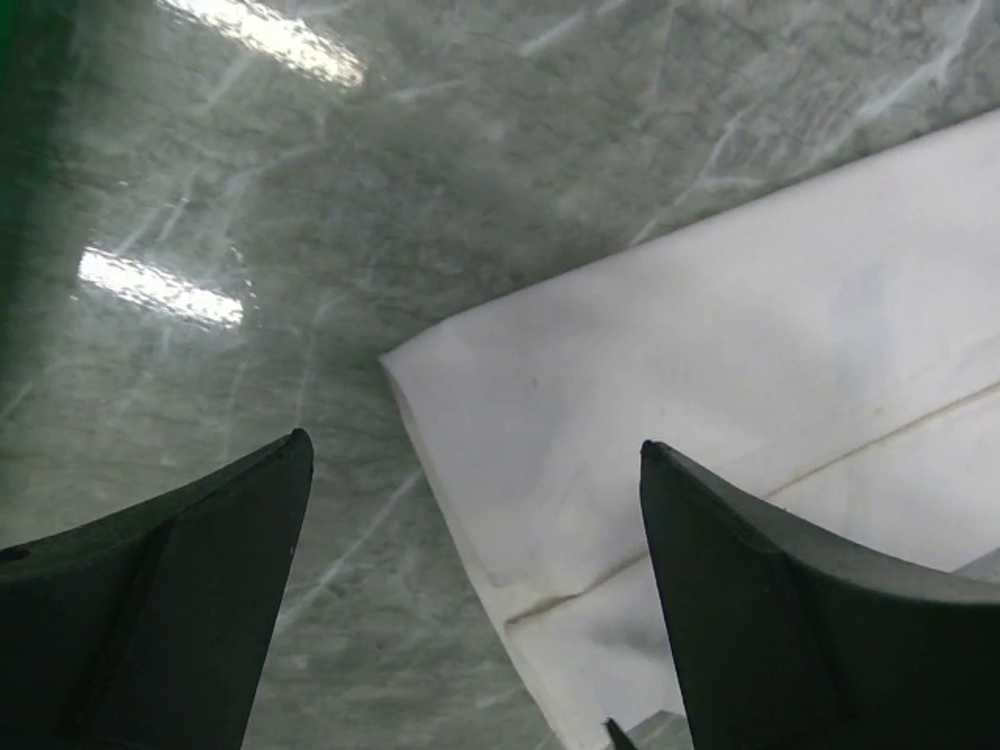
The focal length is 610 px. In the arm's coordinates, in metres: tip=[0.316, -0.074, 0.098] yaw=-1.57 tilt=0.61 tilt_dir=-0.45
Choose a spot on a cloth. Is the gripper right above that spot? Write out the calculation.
Cloth: at (803, 339)
Where the gripper would land: (415, 349)
Offset right in the image ≈ 0.171 m
Offset up in the image ≈ -0.006 m
Image right, in the arm's axes = (cos(yaw), sin(yaw)) = (cos(-1.57), sin(-1.57)) = (0.001, -1.000)
Image up, in the arm's axes = (-sin(yaw), cos(yaw)) = (1.000, 0.001)
Move = offset right * image right + offset up * image up = 0.171 * (0.001, -1.000) + (-0.006) * (1.000, 0.001) = (-0.006, -0.171) m
New position = tip + move = (0.316, -0.074) + (-0.006, -0.171) = (0.310, -0.245) m
Distance to move = sqrt((-0.006)^2 + (-0.171)^2) = 0.171 m
Lined up (within 0.02 m)? 0.171 >= 0.02, so no
